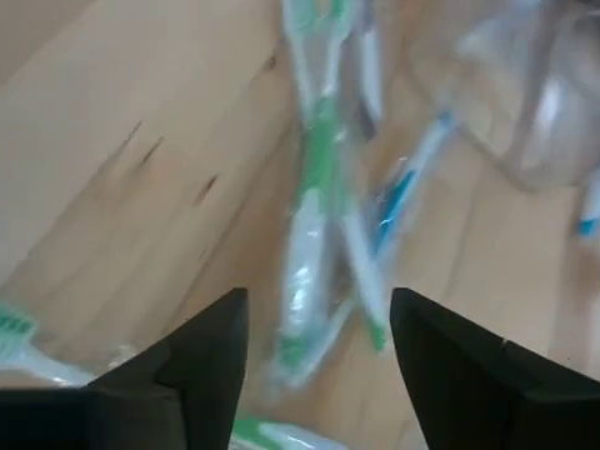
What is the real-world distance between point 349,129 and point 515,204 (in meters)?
0.14

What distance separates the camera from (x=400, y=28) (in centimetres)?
25.7

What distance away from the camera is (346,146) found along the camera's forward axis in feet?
0.69

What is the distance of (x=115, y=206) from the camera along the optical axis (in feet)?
0.50

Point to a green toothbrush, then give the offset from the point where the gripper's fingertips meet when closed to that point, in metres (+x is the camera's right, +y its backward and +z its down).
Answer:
(306, 275), offset (-0.005, -0.054, 0.000)

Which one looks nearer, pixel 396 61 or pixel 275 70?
pixel 275 70

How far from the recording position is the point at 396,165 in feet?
0.75

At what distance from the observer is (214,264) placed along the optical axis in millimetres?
165

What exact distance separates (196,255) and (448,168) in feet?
0.54

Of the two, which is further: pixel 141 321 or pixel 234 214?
pixel 234 214

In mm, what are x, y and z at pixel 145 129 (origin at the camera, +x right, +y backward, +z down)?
(-63, -164, -39)

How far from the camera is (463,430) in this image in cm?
7.1

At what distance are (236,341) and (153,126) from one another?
4.57 inches

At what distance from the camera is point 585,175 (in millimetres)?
330

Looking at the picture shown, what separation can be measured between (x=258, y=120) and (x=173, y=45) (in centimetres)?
4.9

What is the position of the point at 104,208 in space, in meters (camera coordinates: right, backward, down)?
(-0.073, -0.149, -0.006)

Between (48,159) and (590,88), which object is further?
(590,88)

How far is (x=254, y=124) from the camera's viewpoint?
189mm
